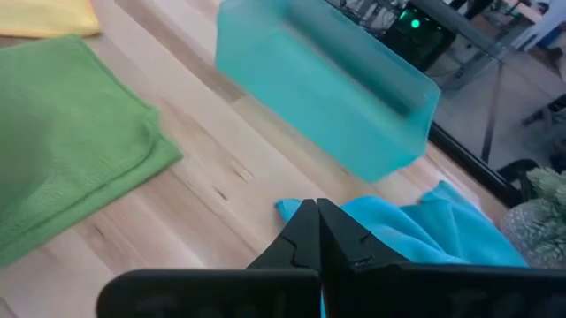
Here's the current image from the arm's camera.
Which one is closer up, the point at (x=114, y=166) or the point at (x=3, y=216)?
The point at (x=3, y=216).
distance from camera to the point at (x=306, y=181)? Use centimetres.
28.8 cm.
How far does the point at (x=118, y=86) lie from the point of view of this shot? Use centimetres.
26.3 cm.
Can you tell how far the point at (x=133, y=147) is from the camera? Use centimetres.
23.4 cm.
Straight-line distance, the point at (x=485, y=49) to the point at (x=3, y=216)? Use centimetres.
305.8 cm.
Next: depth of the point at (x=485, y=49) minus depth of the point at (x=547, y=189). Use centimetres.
207.0 cm.
